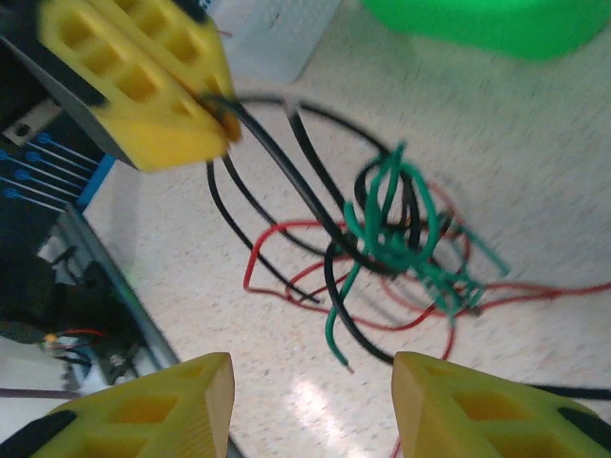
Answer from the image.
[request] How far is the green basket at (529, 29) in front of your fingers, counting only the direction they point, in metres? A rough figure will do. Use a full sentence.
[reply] Counting only the direction the gripper points, the green basket at (529, 29) is ahead of the jaw tips by 0.20 metres.
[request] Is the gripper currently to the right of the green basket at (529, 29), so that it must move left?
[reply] No
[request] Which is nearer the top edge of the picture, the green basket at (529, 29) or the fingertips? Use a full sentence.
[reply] The green basket at (529, 29) is nearer the top of the picture than the fingertips.
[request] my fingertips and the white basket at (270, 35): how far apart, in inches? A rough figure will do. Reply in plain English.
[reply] Straight-line range from the fingertips to the white basket at (270, 35): 14 inches.
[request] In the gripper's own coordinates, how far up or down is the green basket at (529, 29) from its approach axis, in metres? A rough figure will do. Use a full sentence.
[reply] The up/down offset of the green basket at (529, 29) from the tool axis, in the gripper's own frame, is 0.08 metres up.
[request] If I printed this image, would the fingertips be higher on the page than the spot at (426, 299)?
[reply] No.
